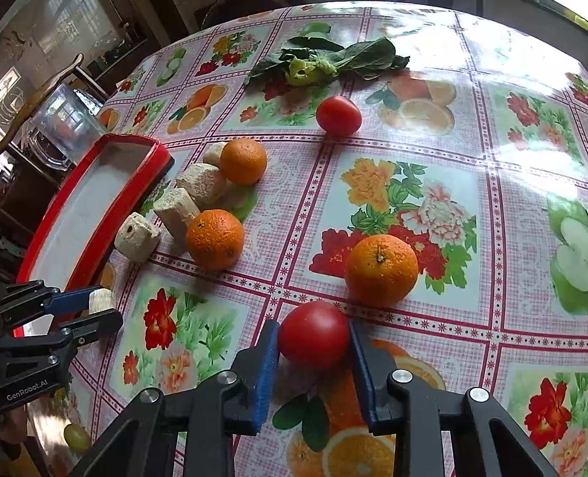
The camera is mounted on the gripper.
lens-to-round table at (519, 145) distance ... 14.3 cm
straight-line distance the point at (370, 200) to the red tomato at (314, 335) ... 9.5 cm
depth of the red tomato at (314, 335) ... 10.0 cm
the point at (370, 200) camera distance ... 15.9 cm
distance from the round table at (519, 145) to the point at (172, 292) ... 28.8 cm
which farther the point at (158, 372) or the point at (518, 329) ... the point at (158, 372)
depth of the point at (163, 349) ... 14.7 cm
